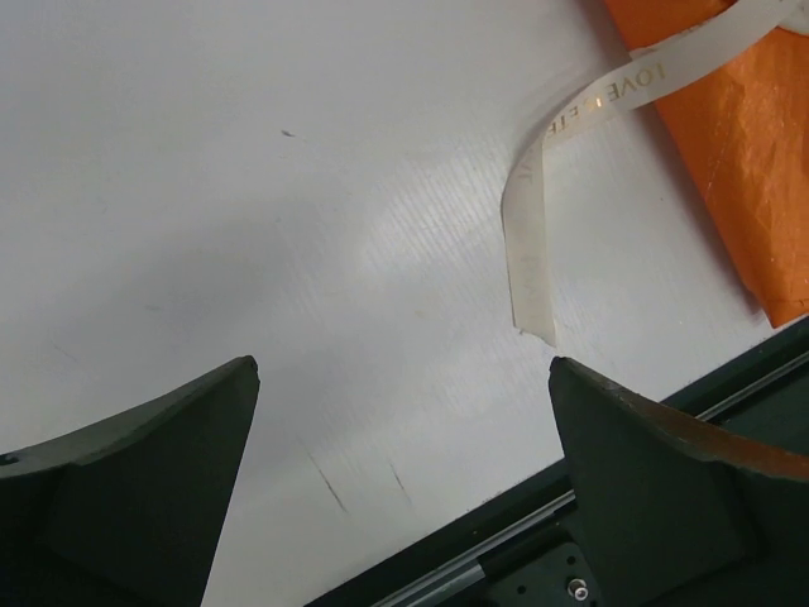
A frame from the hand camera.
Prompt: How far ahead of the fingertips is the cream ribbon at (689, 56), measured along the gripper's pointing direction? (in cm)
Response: 18.9 centimeters

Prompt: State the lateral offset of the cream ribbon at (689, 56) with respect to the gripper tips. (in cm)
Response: Right by 15.1 centimeters

